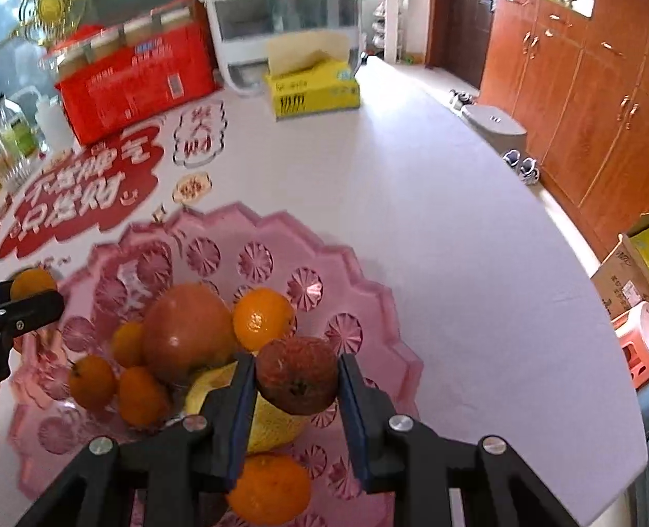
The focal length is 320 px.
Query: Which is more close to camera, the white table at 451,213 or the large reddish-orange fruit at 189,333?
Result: large reddish-orange fruit
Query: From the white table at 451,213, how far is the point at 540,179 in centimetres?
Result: 169.8
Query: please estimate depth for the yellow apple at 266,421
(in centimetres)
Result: 14.1
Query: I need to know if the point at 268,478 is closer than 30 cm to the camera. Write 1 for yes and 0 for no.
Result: 1
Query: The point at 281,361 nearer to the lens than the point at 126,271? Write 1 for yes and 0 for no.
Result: 1
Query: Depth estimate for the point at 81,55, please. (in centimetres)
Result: 33.2
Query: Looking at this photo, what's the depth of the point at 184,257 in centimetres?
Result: 22.7
